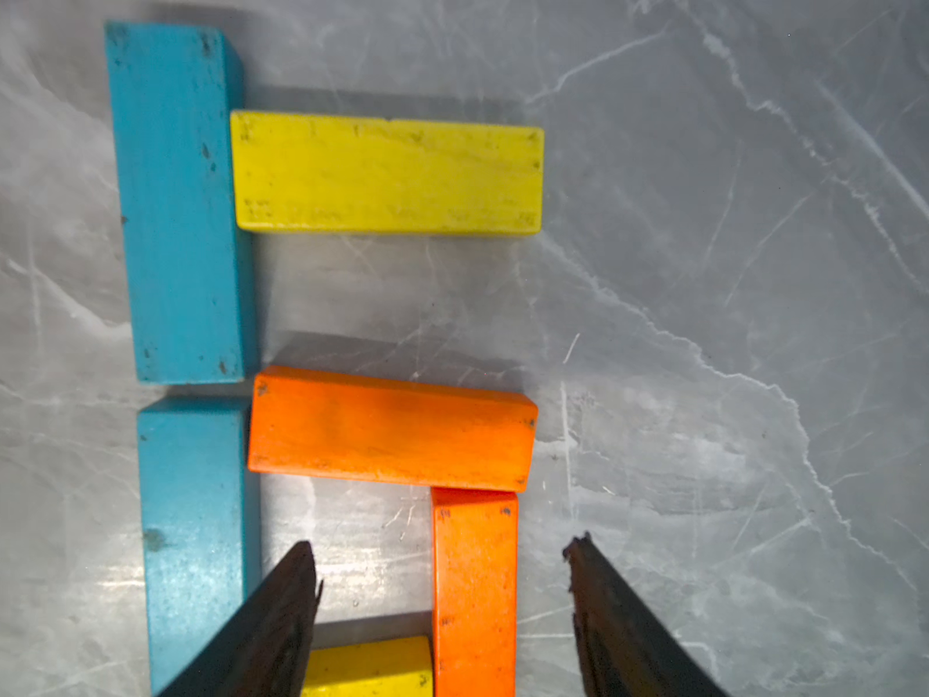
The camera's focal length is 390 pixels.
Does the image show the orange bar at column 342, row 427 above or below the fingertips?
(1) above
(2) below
1
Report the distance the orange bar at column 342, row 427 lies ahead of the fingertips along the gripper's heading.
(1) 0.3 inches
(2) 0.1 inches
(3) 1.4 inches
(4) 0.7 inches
3
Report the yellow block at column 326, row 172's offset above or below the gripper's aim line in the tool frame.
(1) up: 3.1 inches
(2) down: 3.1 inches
1
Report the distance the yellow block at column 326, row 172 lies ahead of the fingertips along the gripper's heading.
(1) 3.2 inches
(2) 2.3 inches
2
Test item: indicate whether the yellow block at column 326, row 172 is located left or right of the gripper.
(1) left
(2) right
1
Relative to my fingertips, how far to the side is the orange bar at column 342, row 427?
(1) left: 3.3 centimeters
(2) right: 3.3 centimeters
1
